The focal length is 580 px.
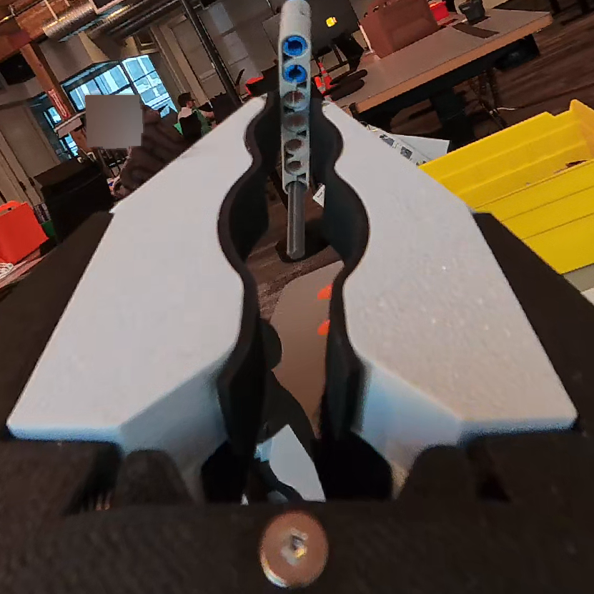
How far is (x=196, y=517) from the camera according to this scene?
0.060m

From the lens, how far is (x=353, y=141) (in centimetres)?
10.9

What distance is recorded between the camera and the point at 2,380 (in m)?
0.074

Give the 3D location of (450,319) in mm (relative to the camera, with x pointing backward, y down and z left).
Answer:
(-79, 2, -20)

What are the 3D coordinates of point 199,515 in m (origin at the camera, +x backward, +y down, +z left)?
(-0.060, 0.018, 0.009)

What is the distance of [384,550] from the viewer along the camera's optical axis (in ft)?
0.188

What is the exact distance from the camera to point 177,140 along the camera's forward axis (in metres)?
3.493

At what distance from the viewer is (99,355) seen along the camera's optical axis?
7.6 cm

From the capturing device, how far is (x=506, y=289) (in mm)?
83

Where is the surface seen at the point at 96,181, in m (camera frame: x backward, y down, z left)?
(-2.666, -0.565, 0.947)

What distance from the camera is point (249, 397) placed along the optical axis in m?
0.081

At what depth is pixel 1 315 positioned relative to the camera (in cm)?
8.0

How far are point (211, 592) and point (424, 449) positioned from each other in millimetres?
29
